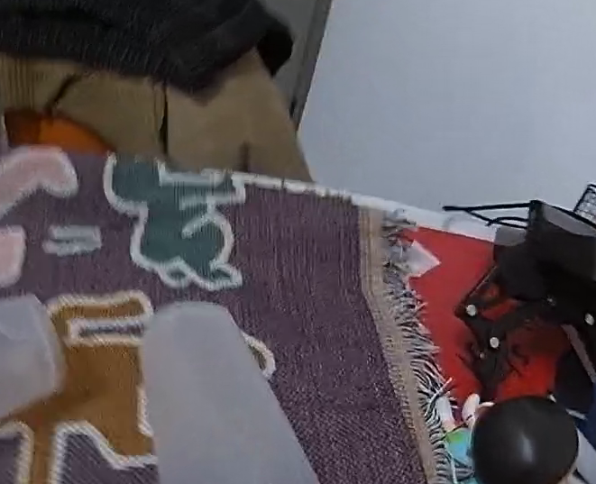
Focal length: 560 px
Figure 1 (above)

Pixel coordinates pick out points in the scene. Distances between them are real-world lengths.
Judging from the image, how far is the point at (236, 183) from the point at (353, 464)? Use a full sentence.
The direct distance between the point at (236, 183) and the point at (353, 464) works out to 22.9 centimeters.
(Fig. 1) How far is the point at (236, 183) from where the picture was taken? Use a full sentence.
Looking through the camera, the point at (236, 183) is about 43.1 centimeters away.
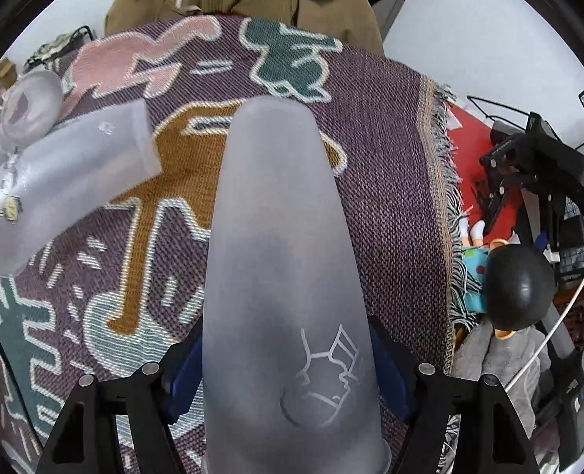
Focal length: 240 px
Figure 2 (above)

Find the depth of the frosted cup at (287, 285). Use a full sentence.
Relative to the camera, the frosted cup at (287, 285) sits at a depth of 8.1 centimeters.
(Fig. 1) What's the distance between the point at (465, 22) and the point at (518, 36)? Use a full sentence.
The distance separating the point at (465, 22) and the point at (518, 36) is roughly 16.5 centimeters.
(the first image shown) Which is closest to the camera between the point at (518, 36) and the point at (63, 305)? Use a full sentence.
Comparing the point at (518, 36) with the point at (63, 305), the nearer to the camera is the point at (63, 305).
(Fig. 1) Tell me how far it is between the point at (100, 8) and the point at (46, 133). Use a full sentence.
The distance from the point at (100, 8) to the point at (46, 133) is 16.2 centimeters.
